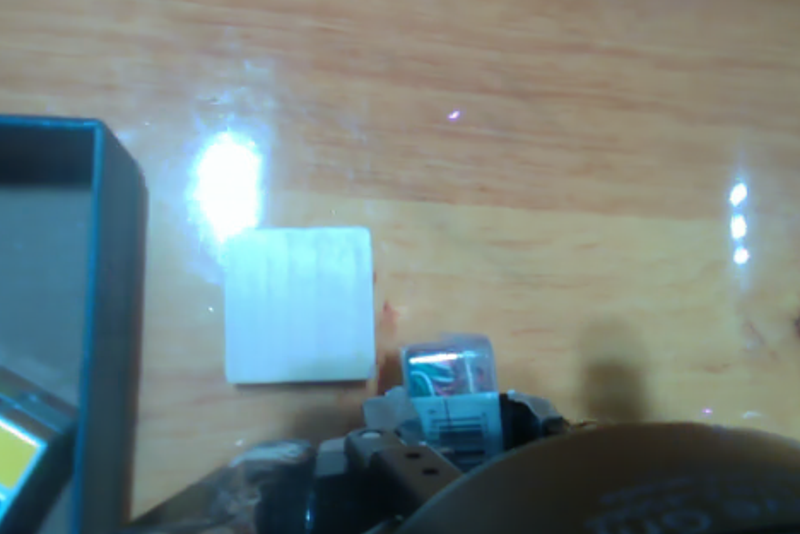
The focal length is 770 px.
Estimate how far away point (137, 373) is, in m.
0.29
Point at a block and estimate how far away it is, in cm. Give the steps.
Position in the image: (300, 269)
Opposite edges: (297, 230), (301, 381)
Size in pixels = √((301 − 297)² + (381 − 230)²) = 151 px
Actual size ≈ 4.8 cm
Distance = focal length × actual size ÷ size in pixels = 770 × 4.8 ÷ 151 = 24.5 cm
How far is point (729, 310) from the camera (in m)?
0.31
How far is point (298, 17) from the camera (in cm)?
30.7
